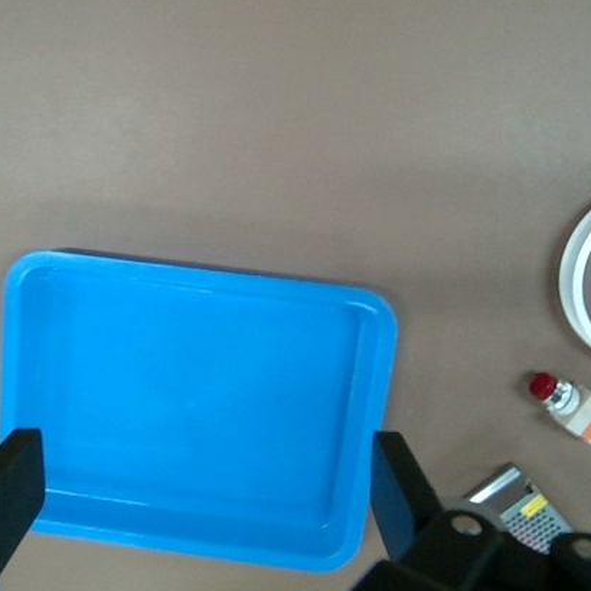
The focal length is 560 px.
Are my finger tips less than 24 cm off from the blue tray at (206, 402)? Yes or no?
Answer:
no
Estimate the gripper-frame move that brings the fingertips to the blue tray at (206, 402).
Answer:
left 2.3 cm, down 10.6 cm, forward 33.7 cm
